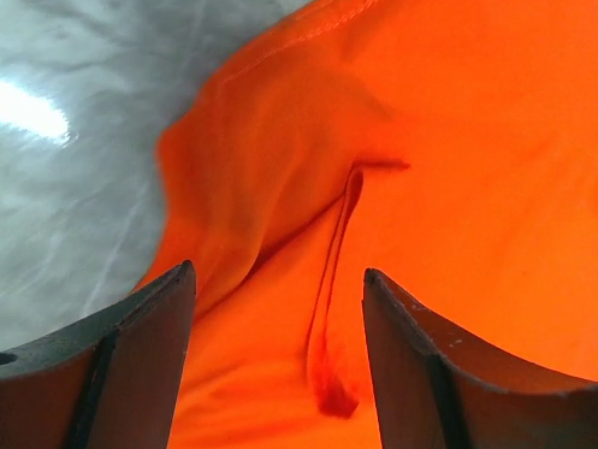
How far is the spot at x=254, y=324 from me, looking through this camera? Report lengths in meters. 0.233 meters
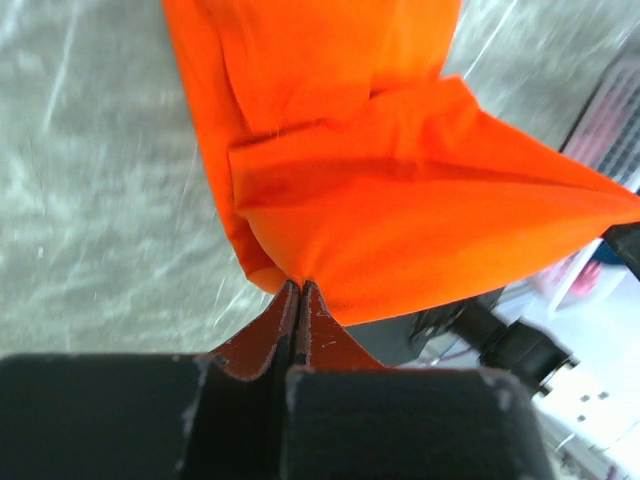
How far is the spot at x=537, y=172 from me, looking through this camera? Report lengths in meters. 0.215 meters
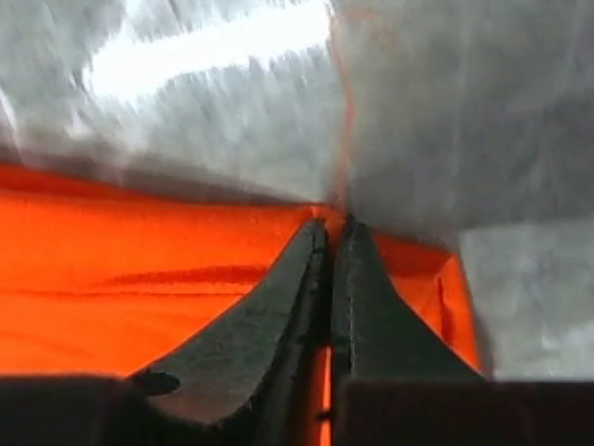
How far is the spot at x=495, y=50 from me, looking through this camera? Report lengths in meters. 0.122 meters
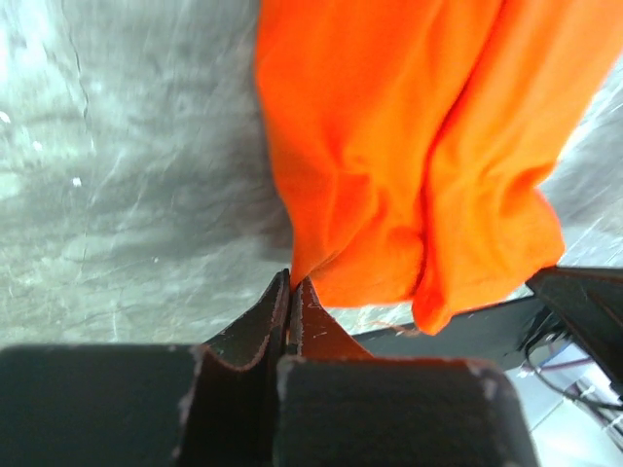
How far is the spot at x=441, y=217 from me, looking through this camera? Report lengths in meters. 0.207 meters
